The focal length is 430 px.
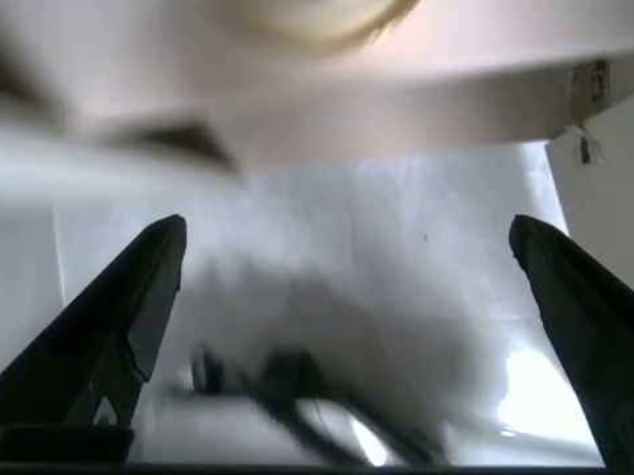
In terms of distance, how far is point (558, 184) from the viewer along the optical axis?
1.646 ft

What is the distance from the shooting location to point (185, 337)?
2.501 feet

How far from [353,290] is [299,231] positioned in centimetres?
12.8

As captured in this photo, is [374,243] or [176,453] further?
[374,243]

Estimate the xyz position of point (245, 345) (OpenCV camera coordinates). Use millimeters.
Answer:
(-123, 183, 737)

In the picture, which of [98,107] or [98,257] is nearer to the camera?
[98,107]

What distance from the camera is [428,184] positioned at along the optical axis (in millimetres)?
648

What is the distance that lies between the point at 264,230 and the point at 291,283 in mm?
96

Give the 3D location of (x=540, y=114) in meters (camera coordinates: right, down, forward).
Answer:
(0.259, -0.143, 0.498)

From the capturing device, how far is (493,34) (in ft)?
0.81

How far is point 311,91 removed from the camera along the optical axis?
276 millimetres

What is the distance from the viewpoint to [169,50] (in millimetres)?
291

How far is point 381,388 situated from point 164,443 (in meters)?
0.33

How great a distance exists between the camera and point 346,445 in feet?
1.48

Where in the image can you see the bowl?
(321,16)

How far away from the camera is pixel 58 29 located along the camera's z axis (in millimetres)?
305

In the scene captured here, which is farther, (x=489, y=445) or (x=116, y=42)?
(x=489, y=445)

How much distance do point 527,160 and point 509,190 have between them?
0.05 meters
